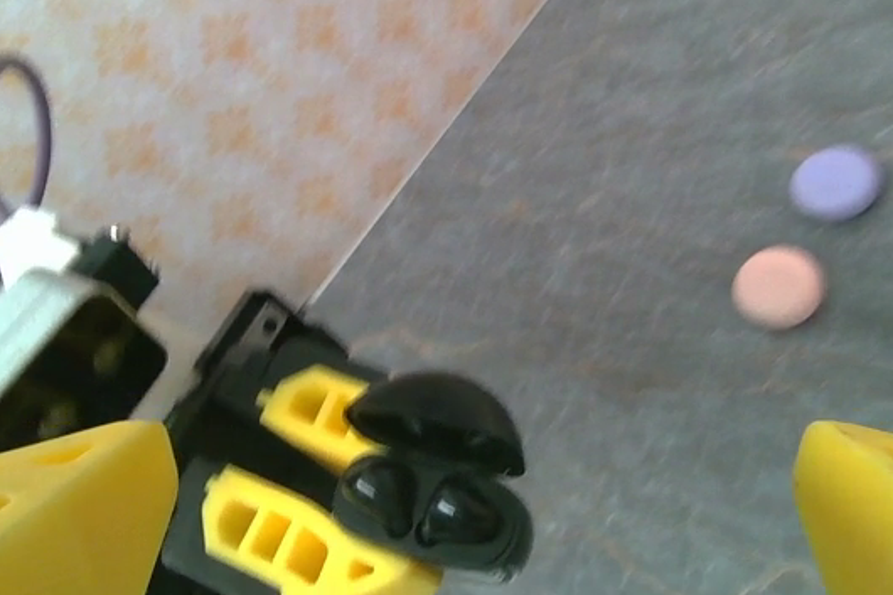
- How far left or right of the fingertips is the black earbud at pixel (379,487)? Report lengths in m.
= left 0.024
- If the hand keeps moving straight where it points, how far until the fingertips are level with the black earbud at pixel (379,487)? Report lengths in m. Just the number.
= 0.039
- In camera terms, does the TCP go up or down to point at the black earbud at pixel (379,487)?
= down
